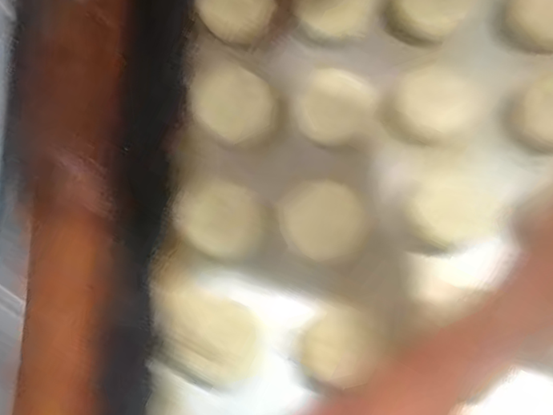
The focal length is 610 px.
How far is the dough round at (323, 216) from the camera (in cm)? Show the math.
Edges: (278, 221), (369, 221)
Actual size ≈ 6.8 cm
Size in the image = 369 - 278 = 91 px
Distance from the camera = focal length * actual size / size in the image = 610 * 6.8 / 91 = 45.6 cm
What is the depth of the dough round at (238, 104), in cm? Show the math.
Edges: (190, 105), (277, 105)
Actual size ≈ 6.8 cm
Size in the image = 277 - 190 = 87 px
Distance from the camera = focal length * actual size / size in the image = 610 * 6.8 / 87 = 47.7 cm
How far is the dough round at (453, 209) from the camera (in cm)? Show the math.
Edges: (404, 209), (502, 209)
Actual size ≈ 7.5 cm
Size in the image = 502 - 404 = 98 px
Distance from the camera = focal length * actual size / size in the image = 610 * 7.5 / 98 = 46.7 cm
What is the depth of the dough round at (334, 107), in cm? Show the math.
Edges: (293, 104), (377, 103)
Actual size ≈ 6.7 cm
Size in the image = sqrt((377 - 293)^2 + (104 - 103)^2) = 84 px
Distance from the camera = focal length * actual size / size in the image = 610 * 6.7 / 84 = 48.7 cm
